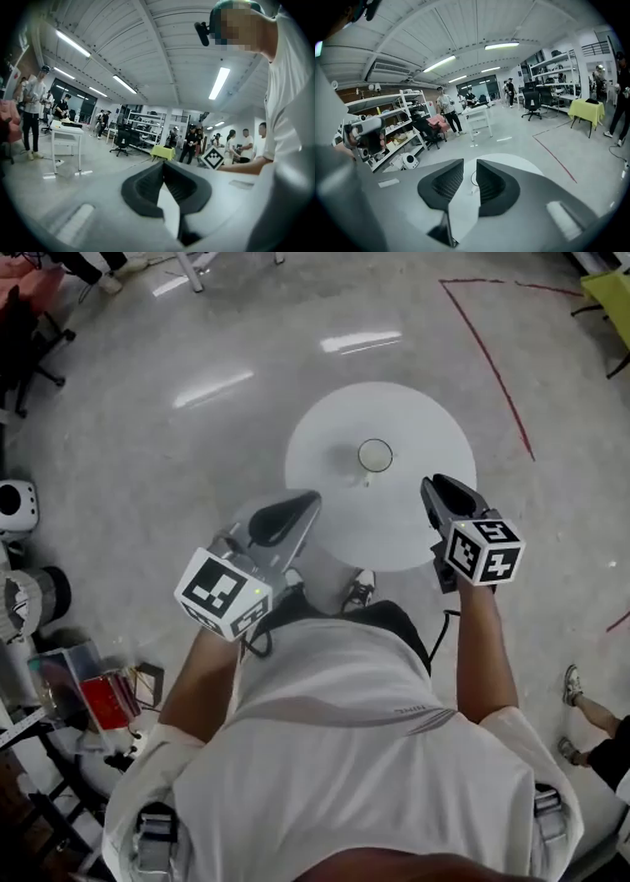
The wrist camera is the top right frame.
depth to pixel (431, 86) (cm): 392
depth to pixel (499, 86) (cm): 508
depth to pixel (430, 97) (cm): 410
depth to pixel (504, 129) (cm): 203
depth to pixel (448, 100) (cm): 224
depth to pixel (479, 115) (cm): 189
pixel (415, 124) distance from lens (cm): 168
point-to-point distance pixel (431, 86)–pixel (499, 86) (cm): 468
